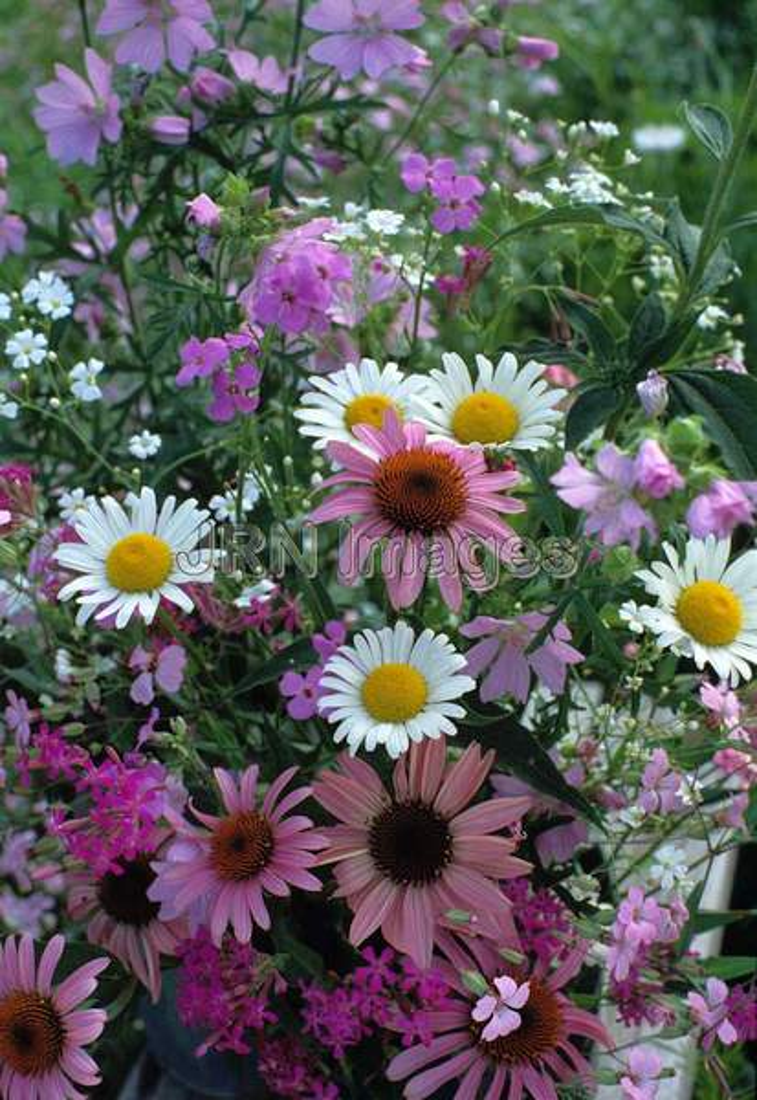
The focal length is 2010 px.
- camera depth of the pink phlox cluster near 226,990: 23.9 inches
- Euclidean the white daisy flower near 134,558–the broad green leaf near 526,758: 5.3 inches
- the yellow pollen disc near 710,613 to the magenta coneflower near 420,846 dist: 4.4 inches
- the yellow pollen disc near 710,613 distance from lens: 23.7 inches
